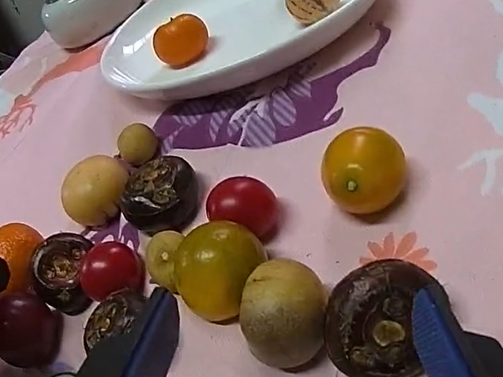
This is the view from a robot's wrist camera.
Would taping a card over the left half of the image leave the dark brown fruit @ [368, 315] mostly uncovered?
yes
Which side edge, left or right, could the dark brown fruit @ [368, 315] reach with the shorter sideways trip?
right
